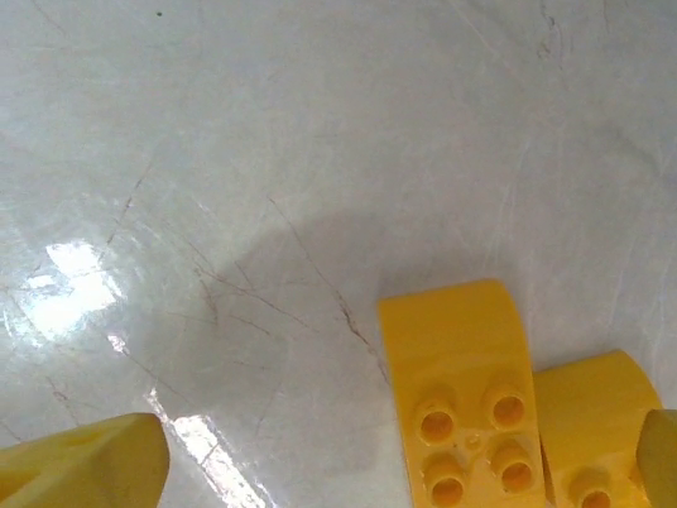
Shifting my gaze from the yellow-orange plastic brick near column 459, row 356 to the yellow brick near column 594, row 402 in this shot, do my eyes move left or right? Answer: right
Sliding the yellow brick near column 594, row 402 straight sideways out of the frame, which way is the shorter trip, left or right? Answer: right
